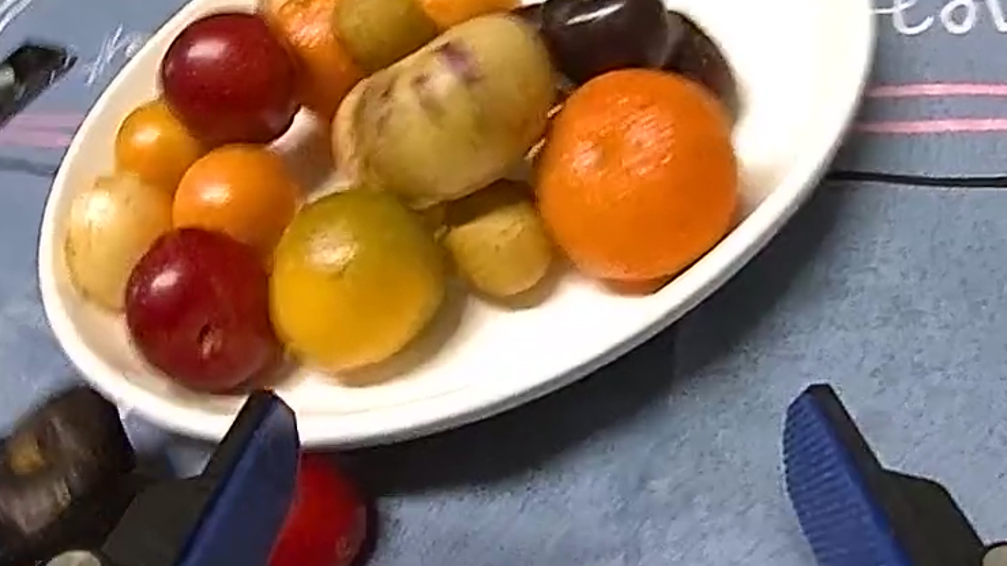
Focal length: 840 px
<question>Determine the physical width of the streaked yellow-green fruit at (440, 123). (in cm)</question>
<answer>Probably around 3.0 centimetres.</answer>
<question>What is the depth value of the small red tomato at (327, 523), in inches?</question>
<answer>5.9 inches from the camera.</answer>
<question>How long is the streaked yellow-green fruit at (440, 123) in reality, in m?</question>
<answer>It's about 0.044 metres long.</answer>
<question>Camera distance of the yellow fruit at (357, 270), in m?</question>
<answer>It's about 0.170 metres away.</answer>
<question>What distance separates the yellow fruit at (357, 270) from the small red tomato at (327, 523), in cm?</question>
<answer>Around 5.2 centimetres.</answer>
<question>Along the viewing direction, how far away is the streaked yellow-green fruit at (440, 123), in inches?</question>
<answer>Roughly 6.4 inches from the viewpoint.</answer>
